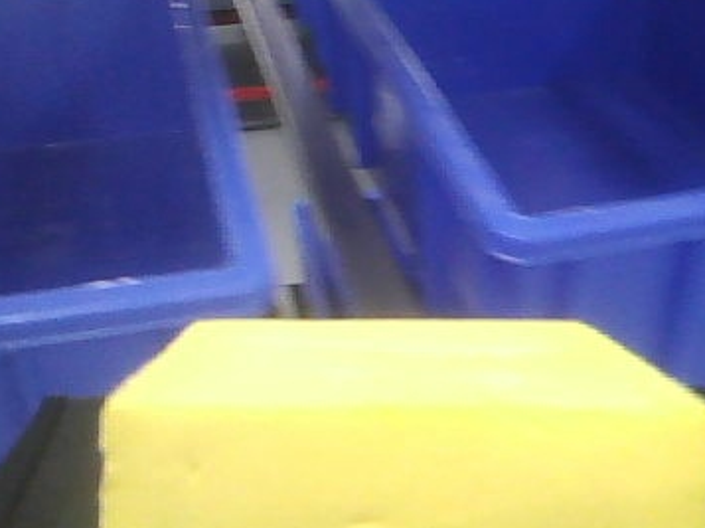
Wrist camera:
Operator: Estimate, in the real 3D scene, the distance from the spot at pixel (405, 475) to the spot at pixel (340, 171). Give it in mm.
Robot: 710 millimetres
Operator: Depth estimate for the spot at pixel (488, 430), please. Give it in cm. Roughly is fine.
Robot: 8 centimetres
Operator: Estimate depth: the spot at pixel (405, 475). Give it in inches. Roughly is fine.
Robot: 3 inches
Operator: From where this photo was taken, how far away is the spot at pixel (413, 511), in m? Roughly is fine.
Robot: 0.08 metres
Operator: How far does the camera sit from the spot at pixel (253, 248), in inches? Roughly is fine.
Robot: 18 inches
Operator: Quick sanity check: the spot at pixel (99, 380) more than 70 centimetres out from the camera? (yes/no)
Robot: No
